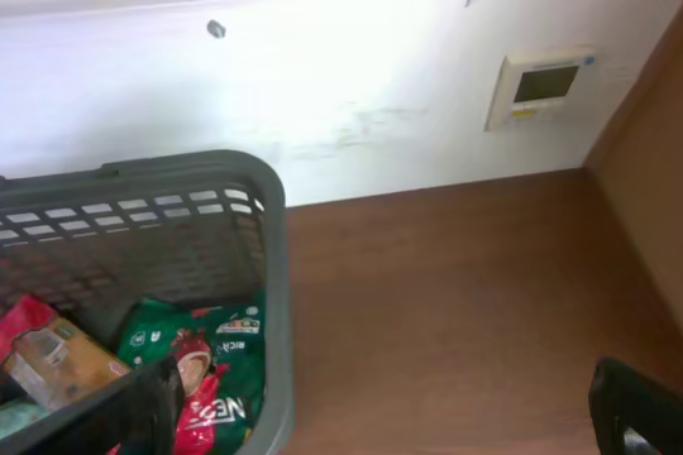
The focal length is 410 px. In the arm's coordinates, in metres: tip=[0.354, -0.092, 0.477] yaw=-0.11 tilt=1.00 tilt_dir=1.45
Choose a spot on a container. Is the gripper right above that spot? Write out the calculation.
Container: pixel (151, 228)
Spot straight below the gripper: below the image
Offset right in the image ≈ -0.259 m
Offset up in the image ≈ 0.222 m
Image right, in the arm's axes = (cos(yaw), sin(yaw)) = (cos(-0.11), sin(-0.11)) = (0.994, -0.110)
Image up, in the arm's axes = (-sin(yaw), cos(yaw)) = (0.110, 0.994)
Move = offset right × image right + offset up × image up = -0.259 × (0.994, -0.110) + 0.222 × (0.110, 0.994) = (-0.233, 0.249) m
Target = tip + move = (0.354, -0.092) + (-0.233, 0.249) = (0.121, 0.157) m
Length of the move = √((-0.233)² + 0.249²) = 0.341 m
Lined up (within 0.02 m)? 0.341 ≥ 0.02, so no
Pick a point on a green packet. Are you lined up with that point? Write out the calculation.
Green packet: pixel (225, 348)
Spot straight below the gripper: below the image
Offset right in the image ≈ -0.175 m
Offset up in the image ≈ 0.112 m
Image right, in the arm's axes = (cos(yaw), sin(yaw)) = (cos(-0.11), sin(-0.11)) = (0.994, -0.110)
Image up, in the arm's axes = (-sin(yaw), cos(yaw)) = (0.110, 0.994)
Move = offset right × image right + offset up × image up = -0.175 × (0.994, -0.110) + 0.112 × (0.110, 0.994) = (-0.162, 0.131) m
Target = tip + move = (0.354, -0.092) + (-0.162, 0.131) = (0.192, 0.039) m
Length of the move = √((-0.162)² + 0.131²) = 0.208 m
Lined up (within 0.02 m)? 0.208 ≥ 0.02, so no
